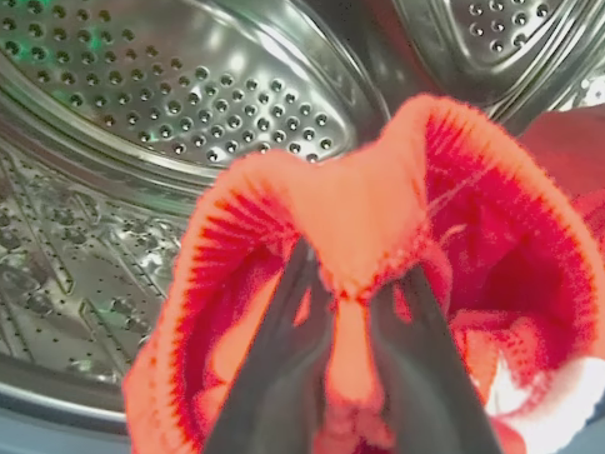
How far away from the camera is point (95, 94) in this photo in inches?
15.60

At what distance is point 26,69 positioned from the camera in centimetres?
37.6

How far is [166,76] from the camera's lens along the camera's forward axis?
0.40 metres

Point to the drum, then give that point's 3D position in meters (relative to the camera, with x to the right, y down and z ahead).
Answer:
(151, 71), at (-0.100, -0.103, 0.401)

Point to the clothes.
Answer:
(513, 258)

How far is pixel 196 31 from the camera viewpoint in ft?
1.30

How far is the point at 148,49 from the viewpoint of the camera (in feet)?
1.30
